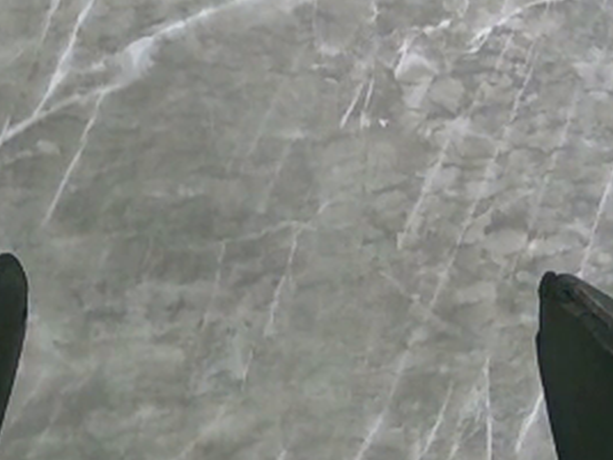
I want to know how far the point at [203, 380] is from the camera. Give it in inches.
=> That's 14.9 inches.
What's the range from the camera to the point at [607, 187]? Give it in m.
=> Depth: 0.490 metres.
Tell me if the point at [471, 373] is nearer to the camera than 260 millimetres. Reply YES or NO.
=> NO
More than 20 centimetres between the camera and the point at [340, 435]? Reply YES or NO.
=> YES
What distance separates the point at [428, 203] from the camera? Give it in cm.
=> Roughly 43.5 centimetres.
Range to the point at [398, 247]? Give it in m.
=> 0.426 metres or so.
